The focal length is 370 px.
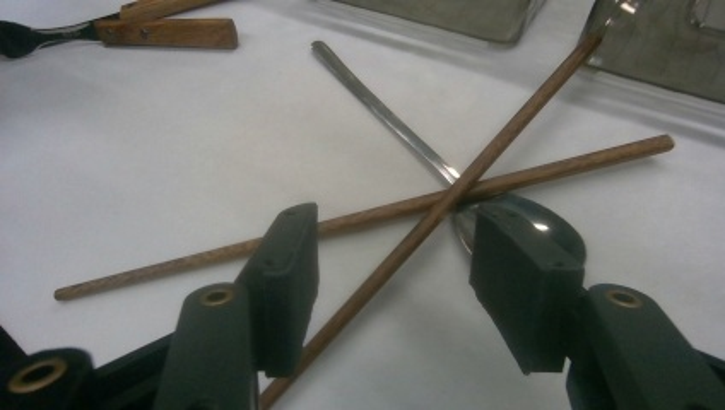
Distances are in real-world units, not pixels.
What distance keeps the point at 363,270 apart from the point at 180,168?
0.105 m

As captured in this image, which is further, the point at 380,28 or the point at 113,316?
the point at 380,28

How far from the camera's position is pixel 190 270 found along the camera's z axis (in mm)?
148

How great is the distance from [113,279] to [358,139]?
0.391ft

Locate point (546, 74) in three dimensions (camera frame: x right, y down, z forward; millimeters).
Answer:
(96, -68, 193)

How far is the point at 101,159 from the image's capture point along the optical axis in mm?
188

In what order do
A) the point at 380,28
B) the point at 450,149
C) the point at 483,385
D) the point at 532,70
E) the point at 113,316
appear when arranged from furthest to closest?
the point at 380,28
the point at 532,70
the point at 450,149
the point at 113,316
the point at 483,385

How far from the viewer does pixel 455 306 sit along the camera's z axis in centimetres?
13.1

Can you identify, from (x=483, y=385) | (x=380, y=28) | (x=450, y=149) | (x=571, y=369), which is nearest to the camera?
(x=571, y=369)

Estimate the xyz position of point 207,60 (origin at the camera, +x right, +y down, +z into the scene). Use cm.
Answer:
(-9.5, -8.9, 22.7)

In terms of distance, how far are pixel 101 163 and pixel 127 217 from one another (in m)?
0.043

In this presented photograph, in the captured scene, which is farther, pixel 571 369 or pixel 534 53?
pixel 534 53

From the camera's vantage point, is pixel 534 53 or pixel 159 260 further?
pixel 534 53

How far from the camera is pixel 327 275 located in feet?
0.465

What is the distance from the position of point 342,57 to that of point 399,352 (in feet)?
0.544

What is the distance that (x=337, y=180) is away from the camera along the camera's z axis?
16.7cm

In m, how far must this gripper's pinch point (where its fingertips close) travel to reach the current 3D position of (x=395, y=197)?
0.048

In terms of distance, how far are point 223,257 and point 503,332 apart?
110 millimetres

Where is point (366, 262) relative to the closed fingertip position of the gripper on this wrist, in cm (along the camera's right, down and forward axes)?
(-0.7, 1.6, 3.1)

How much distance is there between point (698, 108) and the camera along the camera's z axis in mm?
170

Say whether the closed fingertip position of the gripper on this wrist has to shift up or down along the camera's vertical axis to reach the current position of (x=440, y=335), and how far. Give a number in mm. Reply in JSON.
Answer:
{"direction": "down", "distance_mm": 38}

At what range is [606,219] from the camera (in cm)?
14.4

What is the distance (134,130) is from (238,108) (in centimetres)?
5.7

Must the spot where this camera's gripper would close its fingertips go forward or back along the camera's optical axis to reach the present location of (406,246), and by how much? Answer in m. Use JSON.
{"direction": "forward", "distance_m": 0.029}

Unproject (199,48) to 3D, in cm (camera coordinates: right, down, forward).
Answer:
(-10.4, -10.0, 23.5)

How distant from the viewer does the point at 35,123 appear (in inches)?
8.18

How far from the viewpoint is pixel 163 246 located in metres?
0.155
